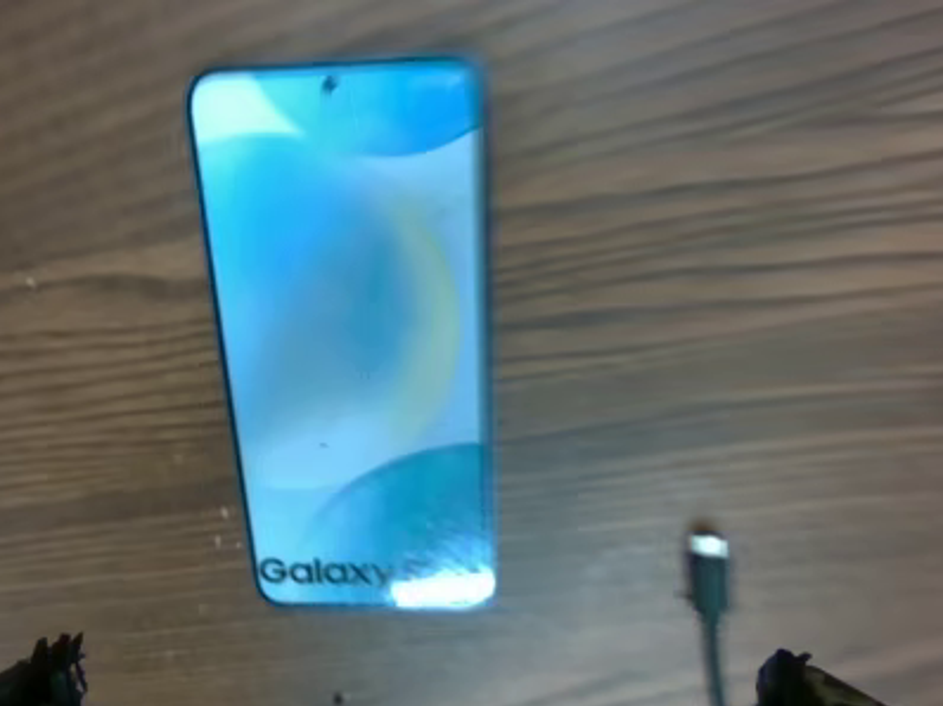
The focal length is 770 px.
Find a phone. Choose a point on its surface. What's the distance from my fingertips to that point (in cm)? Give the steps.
Where the fingertips would meet: at (420, 700), depth ≈ 9.5 cm
Phone: at (340, 143), depth ≈ 19.0 cm
Ahead = object depth − fingertip depth = 19.0 − 9.5 = 9.5 cm
Right of the fingertips ≈ -2.1 cm
Down from the fingertips ≈ -10.4 cm
Distance = √(ahead² + right² + down²) = √(9.5² + (-2.1)² + (-10.4)²) = 14.2 cm
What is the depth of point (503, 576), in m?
0.246
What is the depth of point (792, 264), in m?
0.203
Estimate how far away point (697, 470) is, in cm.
22.8
